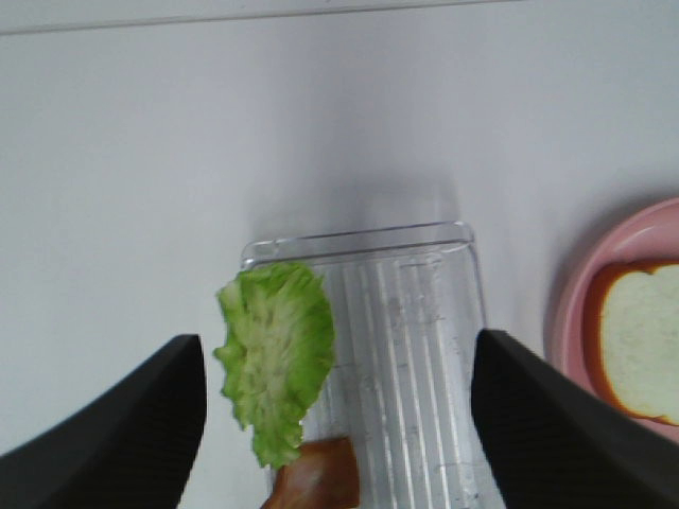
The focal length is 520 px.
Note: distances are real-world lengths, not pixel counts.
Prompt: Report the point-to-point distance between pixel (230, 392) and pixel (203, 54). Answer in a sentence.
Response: Pixel (230, 392) and pixel (203, 54) sit about 21.8 centimeters from each other.

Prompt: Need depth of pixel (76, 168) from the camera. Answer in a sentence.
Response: The estimated depth of pixel (76, 168) from the camera is 33.2 centimeters.

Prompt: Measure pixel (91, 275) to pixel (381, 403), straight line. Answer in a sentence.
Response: Measured in 3D, the distance from pixel (91, 275) to pixel (381, 403) is 19.9 centimeters.

